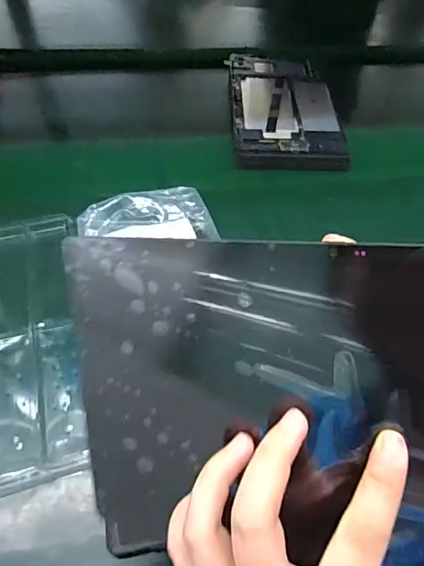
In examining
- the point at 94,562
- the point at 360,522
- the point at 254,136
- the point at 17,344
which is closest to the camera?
the point at 360,522

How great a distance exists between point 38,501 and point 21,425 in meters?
0.062

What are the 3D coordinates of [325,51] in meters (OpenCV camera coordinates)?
(0.304, -0.615, 1.112)

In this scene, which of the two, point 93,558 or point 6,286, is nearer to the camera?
point 93,558

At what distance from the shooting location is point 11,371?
396 mm

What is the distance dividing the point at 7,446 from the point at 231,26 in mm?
1162

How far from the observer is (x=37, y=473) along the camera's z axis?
1.174ft

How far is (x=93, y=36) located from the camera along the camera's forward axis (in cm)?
113.8

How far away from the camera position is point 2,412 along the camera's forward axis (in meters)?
0.380

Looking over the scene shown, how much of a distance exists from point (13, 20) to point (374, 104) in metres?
1.242

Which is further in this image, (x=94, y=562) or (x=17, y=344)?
(x=17, y=344)

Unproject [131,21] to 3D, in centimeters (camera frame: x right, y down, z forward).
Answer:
(-21.1, -69.8, 115.2)

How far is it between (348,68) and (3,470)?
1.173 m

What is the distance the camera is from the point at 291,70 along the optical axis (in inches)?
26.69

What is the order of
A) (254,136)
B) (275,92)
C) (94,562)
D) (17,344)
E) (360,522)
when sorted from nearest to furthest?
(360,522) → (94,562) → (17,344) → (254,136) → (275,92)

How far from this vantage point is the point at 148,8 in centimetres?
113.2

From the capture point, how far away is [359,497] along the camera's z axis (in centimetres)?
16.6

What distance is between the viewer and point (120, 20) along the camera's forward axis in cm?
114.3

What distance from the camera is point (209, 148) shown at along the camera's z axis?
71.0cm

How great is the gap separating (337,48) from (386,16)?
133 mm

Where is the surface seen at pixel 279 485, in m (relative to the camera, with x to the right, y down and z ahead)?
(0.026, 0.076, 0.166)

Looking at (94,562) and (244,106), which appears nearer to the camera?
(94,562)

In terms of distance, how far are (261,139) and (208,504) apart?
1.596 feet
